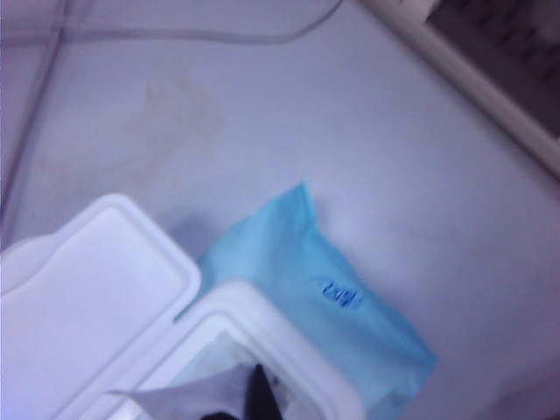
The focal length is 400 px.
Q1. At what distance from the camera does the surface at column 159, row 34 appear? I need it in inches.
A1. roughly 10.4 in

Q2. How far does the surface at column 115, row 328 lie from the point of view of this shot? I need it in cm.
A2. roughly 17.3 cm

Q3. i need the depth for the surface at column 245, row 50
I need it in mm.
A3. roughly 271 mm

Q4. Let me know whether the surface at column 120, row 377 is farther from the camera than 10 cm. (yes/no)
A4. yes

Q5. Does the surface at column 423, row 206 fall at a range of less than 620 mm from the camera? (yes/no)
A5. yes

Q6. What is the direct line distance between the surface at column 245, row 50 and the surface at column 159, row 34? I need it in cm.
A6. roughly 5.7 cm

